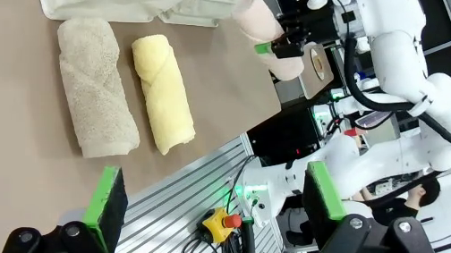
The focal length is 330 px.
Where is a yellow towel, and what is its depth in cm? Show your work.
Location: (154, 59)
Endpoints: (149, 37), (177, 143)
Apparent size = √((177 - 149)² + (143 - 37)²) = 110 px
Real size ≈ 20.2 cm
Distance from the camera = focal length · real size / apparent size = 330 · 20.2 / 110 = 60.6 cm
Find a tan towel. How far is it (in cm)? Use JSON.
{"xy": [105, 125], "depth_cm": 42.2}
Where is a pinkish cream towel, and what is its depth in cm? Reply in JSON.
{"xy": [253, 16], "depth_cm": 61.6}
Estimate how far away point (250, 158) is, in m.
1.16
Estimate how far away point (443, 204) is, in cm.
287.9
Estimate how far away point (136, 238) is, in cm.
64.6
